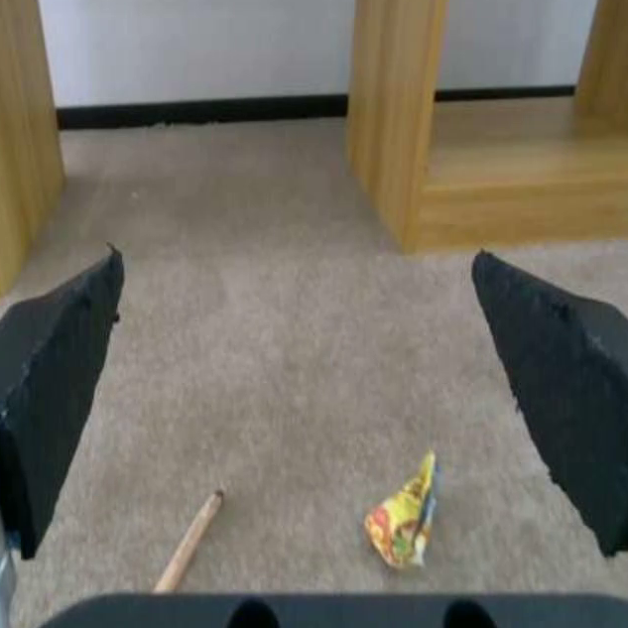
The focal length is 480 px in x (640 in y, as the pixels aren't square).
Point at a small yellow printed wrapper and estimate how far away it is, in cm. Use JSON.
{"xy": [406, 516], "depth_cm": 45.7}
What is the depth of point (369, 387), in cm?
60.3
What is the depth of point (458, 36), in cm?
130.6
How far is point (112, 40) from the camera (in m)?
1.222
